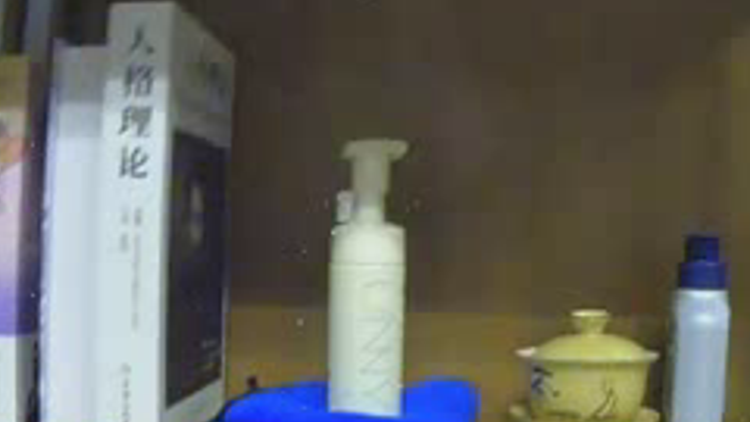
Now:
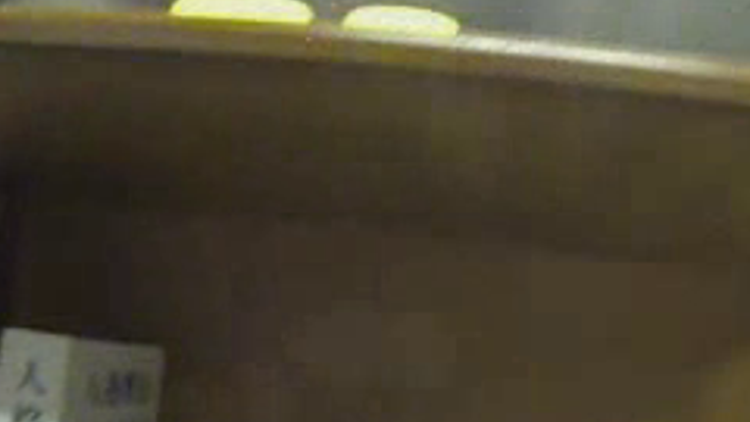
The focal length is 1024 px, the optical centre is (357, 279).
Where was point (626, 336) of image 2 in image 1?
[645, 24]
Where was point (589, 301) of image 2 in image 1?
out of view
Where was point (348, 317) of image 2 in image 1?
[396, 23]
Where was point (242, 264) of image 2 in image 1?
out of view
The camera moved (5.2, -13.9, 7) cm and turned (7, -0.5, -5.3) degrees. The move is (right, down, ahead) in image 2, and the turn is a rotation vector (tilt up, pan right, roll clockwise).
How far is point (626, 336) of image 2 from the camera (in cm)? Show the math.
Match in image 1: (645, 24)
Lens distortion: too large to triangulate
Depth by eye: about 61.4 cm
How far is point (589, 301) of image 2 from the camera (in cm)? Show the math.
Match in image 1: out of view, so can't triangulate
Depth by eye: about 61.8 cm
